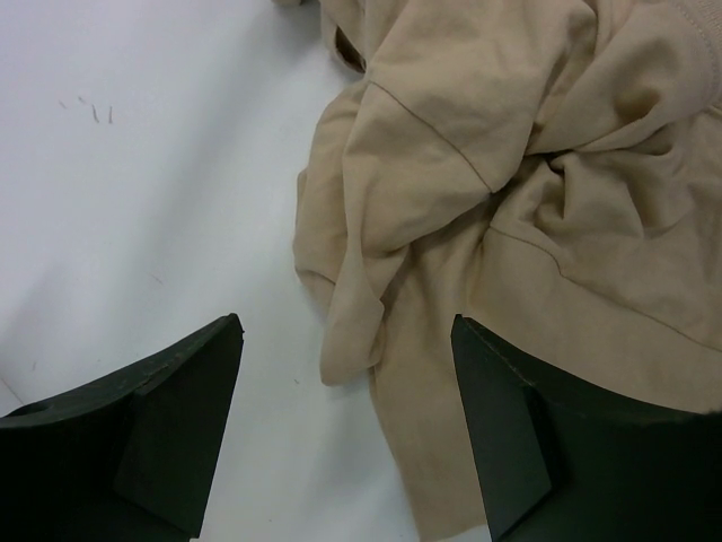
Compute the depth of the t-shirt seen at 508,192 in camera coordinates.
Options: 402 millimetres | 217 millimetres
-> 217 millimetres
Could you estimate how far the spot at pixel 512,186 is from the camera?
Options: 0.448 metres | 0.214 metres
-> 0.214 metres
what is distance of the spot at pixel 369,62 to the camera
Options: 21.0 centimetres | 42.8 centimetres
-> 21.0 centimetres
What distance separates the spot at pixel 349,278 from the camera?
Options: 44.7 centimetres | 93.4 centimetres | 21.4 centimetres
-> 21.4 centimetres
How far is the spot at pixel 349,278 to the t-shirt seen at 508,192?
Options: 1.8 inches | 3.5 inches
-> 3.5 inches
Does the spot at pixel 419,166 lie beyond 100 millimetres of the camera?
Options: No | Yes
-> Yes
